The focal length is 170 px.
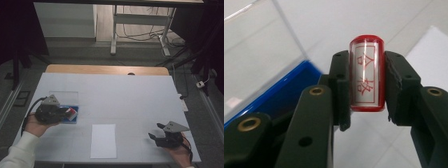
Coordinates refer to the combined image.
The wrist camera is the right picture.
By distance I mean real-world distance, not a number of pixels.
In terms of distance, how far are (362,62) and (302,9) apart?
219mm

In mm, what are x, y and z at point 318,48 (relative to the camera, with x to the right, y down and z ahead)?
(-24, -51, 252)

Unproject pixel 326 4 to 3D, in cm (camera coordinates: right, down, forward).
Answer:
(-1.6, -13.0, 28.5)

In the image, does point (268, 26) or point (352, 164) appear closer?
point (352, 164)

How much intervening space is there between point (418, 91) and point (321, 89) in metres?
0.046

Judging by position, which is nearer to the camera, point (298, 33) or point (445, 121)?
point (445, 121)

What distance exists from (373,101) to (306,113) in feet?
0.157

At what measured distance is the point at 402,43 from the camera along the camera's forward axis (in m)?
0.252

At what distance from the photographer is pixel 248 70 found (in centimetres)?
24.0

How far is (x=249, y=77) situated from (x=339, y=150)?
0.486ft

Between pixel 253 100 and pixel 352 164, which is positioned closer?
pixel 352 164

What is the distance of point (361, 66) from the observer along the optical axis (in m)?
0.103

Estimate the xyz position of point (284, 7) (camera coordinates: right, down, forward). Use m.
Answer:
(-0.081, -0.121, 0.284)

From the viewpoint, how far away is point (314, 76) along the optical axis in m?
0.218

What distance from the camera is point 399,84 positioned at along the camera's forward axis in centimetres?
8.2

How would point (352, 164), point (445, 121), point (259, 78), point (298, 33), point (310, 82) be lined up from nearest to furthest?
point (445, 121)
point (352, 164)
point (310, 82)
point (259, 78)
point (298, 33)

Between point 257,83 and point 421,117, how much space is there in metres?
0.210

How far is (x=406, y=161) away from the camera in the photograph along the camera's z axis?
189 millimetres

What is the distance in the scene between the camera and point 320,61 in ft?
0.799

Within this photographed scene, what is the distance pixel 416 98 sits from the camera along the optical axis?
81 mm

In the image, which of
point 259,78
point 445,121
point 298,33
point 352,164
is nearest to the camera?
point 445,121

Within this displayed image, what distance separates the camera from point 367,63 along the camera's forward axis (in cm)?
10.3

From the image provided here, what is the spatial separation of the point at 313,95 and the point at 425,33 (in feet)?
0.812
